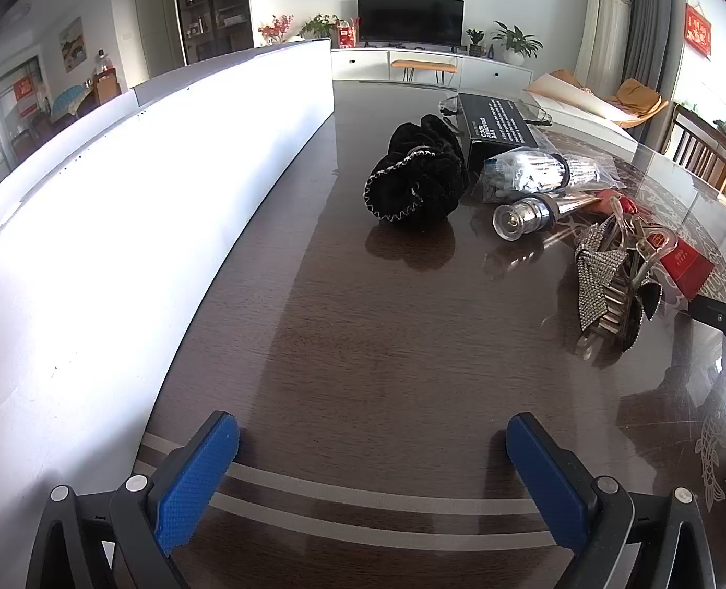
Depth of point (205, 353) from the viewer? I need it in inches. 5.5
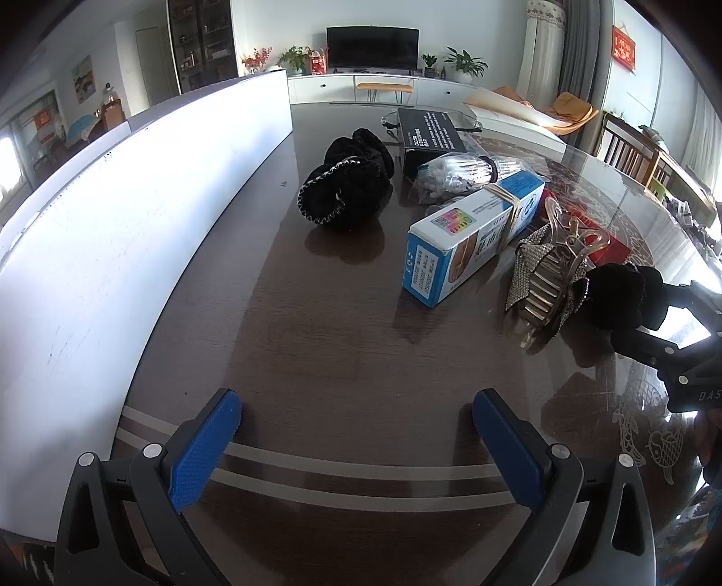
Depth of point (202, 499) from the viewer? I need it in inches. 3.4
